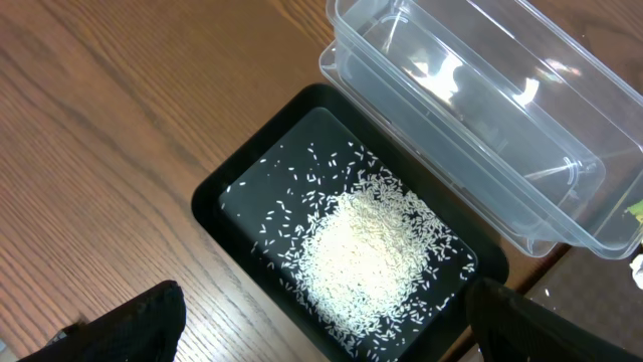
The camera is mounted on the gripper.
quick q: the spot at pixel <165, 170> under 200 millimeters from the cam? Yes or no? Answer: no
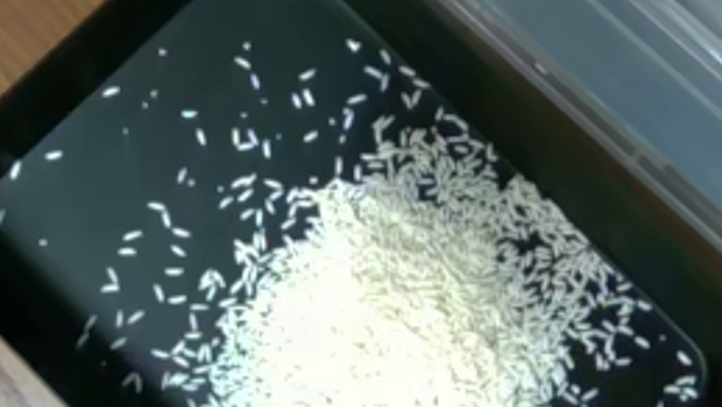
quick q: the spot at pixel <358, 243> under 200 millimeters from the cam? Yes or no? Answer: no
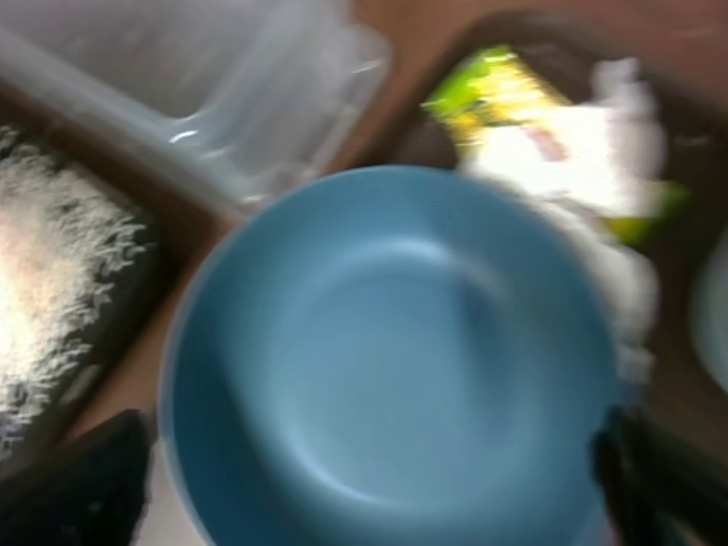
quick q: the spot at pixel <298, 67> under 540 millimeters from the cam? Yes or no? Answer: yes
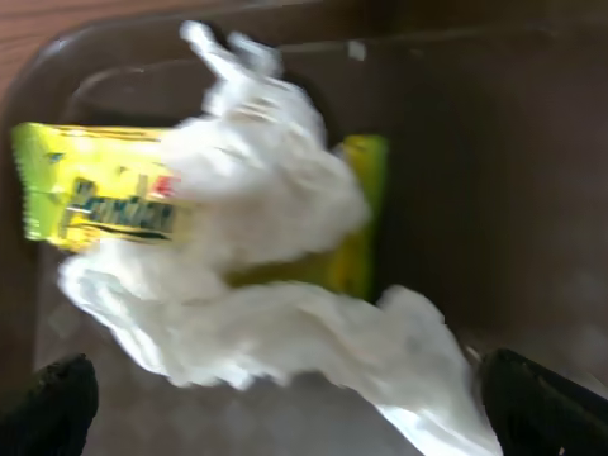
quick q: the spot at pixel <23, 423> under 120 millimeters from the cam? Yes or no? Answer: yes
